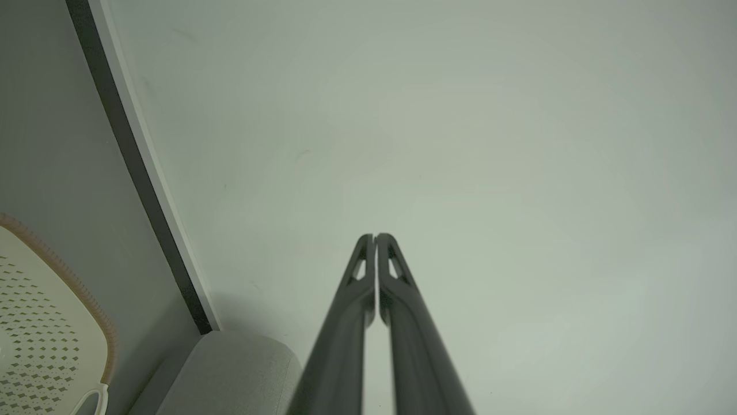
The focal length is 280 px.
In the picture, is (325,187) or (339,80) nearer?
(339,80)

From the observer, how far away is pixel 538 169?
0.573m

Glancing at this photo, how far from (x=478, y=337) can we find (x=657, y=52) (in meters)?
0.768

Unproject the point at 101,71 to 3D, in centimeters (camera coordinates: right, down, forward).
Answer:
(-47.6, -26.3, 47.3)

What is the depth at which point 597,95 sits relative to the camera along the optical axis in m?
0.500

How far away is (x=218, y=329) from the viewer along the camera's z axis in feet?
2.642

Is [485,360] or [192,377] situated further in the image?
[485,360]

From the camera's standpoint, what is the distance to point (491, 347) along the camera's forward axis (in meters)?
0.850

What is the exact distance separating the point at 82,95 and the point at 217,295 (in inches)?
20.66

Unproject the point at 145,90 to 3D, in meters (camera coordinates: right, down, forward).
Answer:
(-0.407, -0.236, 0.496)

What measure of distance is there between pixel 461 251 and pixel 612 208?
34.7 cm

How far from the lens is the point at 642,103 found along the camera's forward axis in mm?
503

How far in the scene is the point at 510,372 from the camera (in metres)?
0.913

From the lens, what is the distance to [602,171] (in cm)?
57.2

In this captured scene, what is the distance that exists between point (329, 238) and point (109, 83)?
50.6 centimetres

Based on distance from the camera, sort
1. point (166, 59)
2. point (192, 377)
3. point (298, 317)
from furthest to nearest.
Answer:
1. point (298, 317)
2. point (192, 377)
3. point (166, 59)

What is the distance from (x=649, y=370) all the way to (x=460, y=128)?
1.146 metres

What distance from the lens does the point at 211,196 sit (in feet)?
1.988

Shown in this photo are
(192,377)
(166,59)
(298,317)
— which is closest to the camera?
(166,59)

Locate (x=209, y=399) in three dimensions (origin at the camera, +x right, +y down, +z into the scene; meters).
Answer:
(-0.313, 0.356, 0.537)

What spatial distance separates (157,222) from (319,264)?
38.5cm

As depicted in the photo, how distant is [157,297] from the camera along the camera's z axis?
25.69 inches
